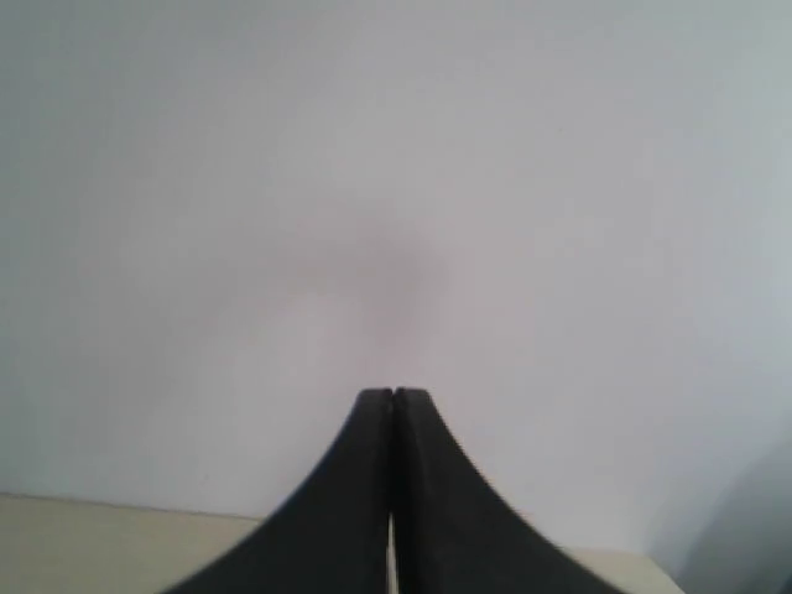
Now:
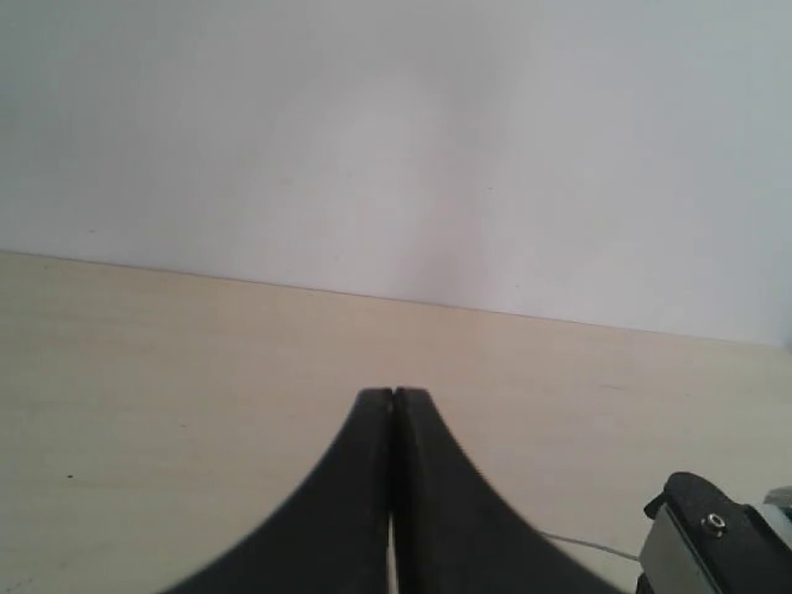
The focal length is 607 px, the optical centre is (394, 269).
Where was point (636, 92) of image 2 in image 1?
[509, 324]
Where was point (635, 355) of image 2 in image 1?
hidden
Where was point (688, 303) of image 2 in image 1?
[558, 514]
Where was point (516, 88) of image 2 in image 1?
[401, 317]
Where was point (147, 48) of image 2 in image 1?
[21, 269]
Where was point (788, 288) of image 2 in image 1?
[647, 499]
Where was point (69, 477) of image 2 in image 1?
out of view
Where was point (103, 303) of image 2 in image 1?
out of view
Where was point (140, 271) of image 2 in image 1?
out of view
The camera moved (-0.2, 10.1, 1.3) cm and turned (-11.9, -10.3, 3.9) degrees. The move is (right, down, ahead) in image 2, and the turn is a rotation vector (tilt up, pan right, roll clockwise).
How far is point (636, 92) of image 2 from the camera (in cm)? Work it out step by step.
In image 1: (509, 324)
Lens distortion: small
Corrected for the turn = (509, 324) rotated by (11.9, 10.3, -3.9) degrees = (628, 184)
Disparity in y = 184 − 92 = 92 px
Pixels from centre = 184 − 269 = -85 px
Depth = (focal length × move down − pixels from centre × move ahead) ÷ disparity = (607 × 10.1 − (-85) × 1.3) ÷ 92 = (6130.7 − (-110.5)) ÷ 92 = 6241.2 ÷ 92 = 67.8 cm
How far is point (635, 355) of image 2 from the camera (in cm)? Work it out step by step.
In image 1: hidden, so can't triangulate
Depth by eye ≈ 81.2 cm
